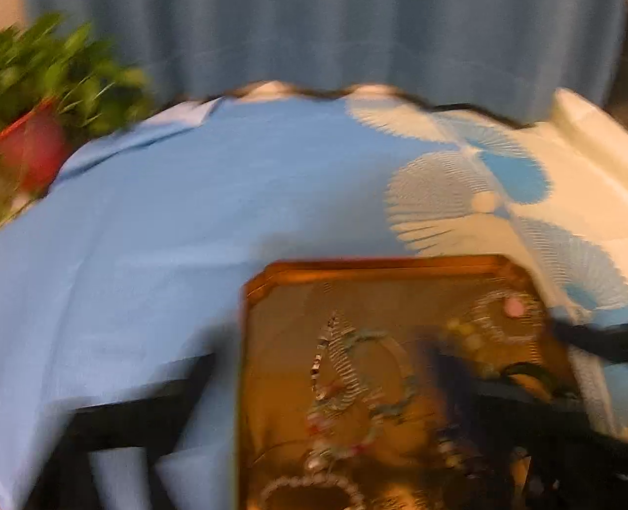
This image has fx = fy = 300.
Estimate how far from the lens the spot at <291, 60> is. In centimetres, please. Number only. 46.4
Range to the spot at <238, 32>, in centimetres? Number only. 41.6
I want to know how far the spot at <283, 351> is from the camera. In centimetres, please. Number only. 20.6
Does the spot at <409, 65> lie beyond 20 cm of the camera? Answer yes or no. Yes
